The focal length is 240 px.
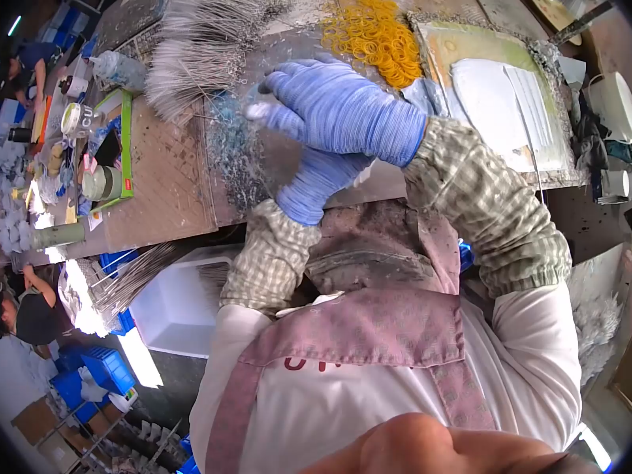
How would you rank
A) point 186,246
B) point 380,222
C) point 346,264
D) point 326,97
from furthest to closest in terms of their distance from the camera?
point 186,246 → point 380,222 → point 346,264 → point 326,97

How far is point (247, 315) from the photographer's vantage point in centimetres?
29.0

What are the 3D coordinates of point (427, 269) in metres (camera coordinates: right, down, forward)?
(0.198, 0.060, 0.398)

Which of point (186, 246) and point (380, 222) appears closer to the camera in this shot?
point (380, 222)

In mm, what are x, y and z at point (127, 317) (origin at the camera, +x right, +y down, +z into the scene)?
(-807, 353, 766)

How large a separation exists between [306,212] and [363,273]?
0.460 feet

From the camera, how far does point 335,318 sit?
0.806 feet

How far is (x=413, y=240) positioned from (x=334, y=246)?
0.155 metres

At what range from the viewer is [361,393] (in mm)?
177

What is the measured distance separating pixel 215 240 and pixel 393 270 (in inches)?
25.93

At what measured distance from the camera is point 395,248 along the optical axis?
430 millimetres

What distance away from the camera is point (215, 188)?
45.0cm

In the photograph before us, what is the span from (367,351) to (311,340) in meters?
0.057

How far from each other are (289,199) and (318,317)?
14.0 centimetres

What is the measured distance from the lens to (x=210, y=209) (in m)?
0.453

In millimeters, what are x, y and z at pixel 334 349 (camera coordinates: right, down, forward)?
(17, 108, 215)

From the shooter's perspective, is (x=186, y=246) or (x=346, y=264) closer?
(x=346, y=264)

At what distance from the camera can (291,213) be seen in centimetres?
28.8

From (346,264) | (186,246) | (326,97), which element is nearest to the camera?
(326,97)

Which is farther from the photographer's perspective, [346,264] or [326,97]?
[346,264]

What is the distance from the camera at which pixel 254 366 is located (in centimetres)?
21.8

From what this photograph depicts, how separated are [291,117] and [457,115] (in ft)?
1.148

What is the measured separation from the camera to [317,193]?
0.278 metres
